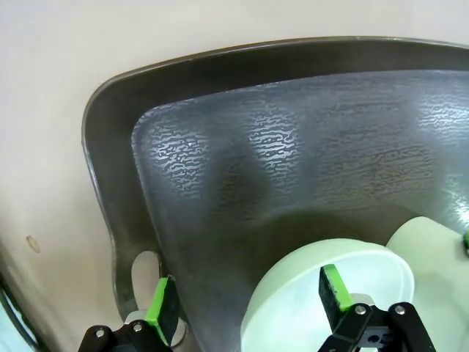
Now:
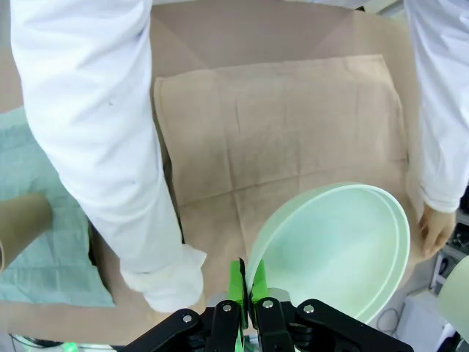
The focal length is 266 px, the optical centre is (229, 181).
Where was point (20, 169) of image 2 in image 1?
out of view
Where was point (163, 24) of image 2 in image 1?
out of view
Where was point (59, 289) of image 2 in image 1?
out of view
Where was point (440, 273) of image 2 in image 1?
out of view
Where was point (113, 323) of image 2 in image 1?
out of view
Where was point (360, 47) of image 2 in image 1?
out of view
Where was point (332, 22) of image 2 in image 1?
out of view
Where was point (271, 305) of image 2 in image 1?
on the gripper
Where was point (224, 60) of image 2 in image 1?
out of view
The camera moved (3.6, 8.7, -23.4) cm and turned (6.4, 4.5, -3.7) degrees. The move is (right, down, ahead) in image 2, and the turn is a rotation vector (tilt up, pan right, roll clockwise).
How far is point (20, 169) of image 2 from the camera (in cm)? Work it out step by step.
Same point in image 1: out of view, so can't triangulate
Depth ≈ 31.2 cm
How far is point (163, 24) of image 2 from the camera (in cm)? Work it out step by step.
Same point in image 1: out of view, so can't triangulate
Depth ≈ 34.3 cm
